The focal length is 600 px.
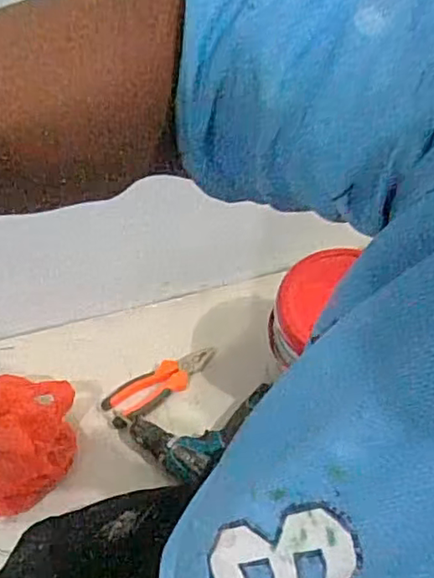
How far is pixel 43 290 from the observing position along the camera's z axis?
1016 mm

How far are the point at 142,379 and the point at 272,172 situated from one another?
0.669 meters

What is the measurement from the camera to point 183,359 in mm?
943

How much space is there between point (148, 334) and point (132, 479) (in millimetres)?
247

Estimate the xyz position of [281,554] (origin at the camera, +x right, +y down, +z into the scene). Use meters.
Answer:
(0.029, 0.116, 0.252)

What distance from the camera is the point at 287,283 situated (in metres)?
0.808

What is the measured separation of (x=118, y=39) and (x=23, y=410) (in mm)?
661

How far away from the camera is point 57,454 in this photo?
758mm

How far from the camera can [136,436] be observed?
0.848 m

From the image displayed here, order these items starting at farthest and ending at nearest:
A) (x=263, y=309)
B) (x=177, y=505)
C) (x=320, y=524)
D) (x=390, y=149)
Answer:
(x=263, y=309)
(x=177, y=505)
(x=390, y=149)
(x=320, y=524)

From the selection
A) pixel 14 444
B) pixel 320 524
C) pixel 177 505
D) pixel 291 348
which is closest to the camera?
pixel 320 524

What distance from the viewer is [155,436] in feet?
2.703

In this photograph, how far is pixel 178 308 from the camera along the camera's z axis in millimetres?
1002

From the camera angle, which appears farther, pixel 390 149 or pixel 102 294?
pixel 102 294

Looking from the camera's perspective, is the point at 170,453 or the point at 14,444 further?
the point at 170,453

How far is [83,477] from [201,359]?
0.260m

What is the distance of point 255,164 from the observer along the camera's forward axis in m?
0.302

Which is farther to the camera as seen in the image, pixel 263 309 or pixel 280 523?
pixel 263 309

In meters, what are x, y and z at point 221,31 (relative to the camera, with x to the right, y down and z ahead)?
(0.001, -0.113, 0.292)

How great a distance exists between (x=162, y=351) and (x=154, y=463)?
18.9 centimetres

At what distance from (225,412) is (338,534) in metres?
0.706

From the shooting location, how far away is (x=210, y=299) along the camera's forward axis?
101.4 cm

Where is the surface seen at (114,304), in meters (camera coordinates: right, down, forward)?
(-0.173, 0.028, 1.006)
